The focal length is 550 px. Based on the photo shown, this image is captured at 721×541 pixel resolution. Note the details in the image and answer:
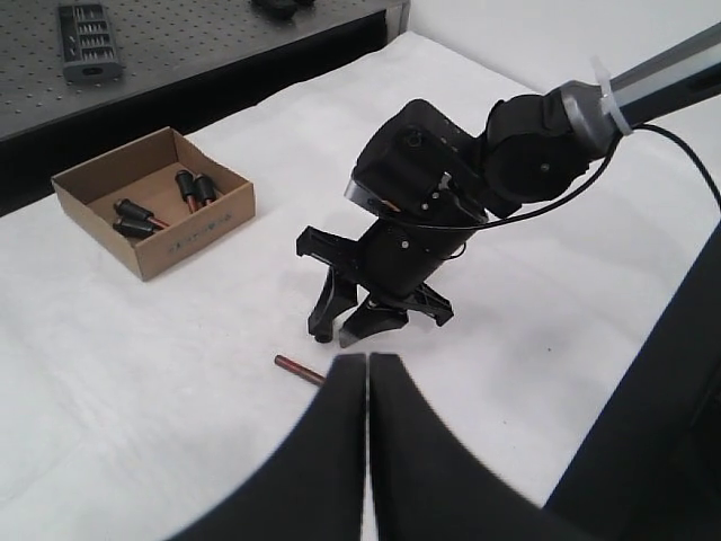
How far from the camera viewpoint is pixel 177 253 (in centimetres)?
58.9

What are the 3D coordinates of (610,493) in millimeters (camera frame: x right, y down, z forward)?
(207, 205, 468)

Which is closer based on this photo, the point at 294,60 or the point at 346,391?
the point at 346,391

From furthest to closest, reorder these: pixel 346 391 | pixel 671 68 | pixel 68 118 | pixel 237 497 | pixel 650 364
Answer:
pixel 68 118 > pixel 650 364 > pixel 671 68 > pixel 346 391 > pixel 237 497

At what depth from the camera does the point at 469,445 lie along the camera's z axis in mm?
484

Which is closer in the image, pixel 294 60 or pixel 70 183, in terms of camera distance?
pixel 70 183

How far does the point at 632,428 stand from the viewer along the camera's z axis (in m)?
0.51

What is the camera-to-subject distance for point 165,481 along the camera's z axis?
1.448ft

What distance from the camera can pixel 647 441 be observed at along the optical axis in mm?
503

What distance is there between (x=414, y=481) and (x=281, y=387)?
45.3 centimetres

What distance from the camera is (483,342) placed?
55.9 cm

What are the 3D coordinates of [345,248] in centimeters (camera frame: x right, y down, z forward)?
(-1.3, 0.2, 43.9)

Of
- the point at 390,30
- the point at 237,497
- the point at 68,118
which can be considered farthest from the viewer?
the point at 390,30

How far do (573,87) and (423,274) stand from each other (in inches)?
6.59

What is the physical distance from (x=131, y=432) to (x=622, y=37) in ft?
2.53

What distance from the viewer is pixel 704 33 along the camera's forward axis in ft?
1.06

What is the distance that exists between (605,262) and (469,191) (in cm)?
34.3

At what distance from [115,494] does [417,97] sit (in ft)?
2.18

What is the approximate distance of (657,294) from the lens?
629 millimetres

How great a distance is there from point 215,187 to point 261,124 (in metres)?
0.15

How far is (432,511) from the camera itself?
0.209ft

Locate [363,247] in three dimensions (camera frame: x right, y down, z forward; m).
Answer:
(0.002, 0.001, 0.438)
